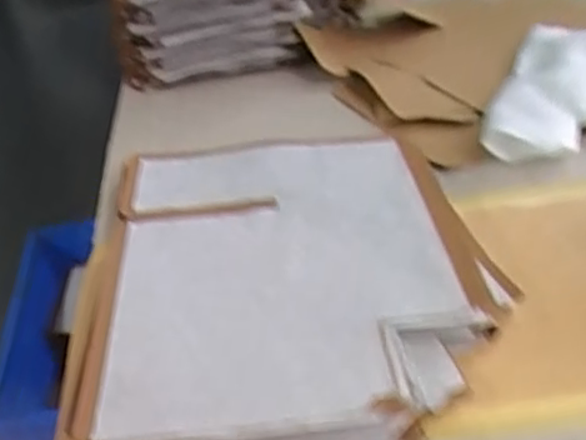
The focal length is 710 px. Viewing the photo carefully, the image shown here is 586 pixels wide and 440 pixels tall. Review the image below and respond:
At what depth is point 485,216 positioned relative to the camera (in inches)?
17.46

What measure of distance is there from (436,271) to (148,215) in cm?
18.3

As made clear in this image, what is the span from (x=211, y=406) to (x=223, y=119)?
389 millimetres

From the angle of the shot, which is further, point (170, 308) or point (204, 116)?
point (204, 116)

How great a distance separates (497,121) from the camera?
492mm

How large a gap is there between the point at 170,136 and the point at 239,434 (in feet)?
1.389

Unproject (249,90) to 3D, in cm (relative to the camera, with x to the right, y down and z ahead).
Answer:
(-4.0, -11.7, 64.9)

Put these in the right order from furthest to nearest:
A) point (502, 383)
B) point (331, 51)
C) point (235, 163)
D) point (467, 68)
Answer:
point (467, 68), point (331, 51), point (235, 163), point (502, 383)

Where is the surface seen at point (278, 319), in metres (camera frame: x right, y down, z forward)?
(-0.008, 0.051, 0.365)

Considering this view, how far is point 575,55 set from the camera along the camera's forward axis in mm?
558

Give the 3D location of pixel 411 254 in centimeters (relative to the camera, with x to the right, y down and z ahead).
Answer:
(6.3, 1.8, 38.3)

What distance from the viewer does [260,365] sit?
337mm

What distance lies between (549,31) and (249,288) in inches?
15.34

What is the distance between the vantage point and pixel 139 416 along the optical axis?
12.30 inches

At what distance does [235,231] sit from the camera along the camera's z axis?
430 millimetres

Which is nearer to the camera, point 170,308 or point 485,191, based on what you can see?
point 170,308

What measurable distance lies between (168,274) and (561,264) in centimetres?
22.1

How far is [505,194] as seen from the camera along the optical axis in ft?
1.503

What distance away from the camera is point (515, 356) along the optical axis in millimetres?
349

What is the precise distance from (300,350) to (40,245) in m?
1.173

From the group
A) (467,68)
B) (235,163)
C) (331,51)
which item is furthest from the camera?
(467,68)

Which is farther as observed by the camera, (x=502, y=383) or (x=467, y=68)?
(x=467, y=68)

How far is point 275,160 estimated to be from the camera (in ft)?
1.564
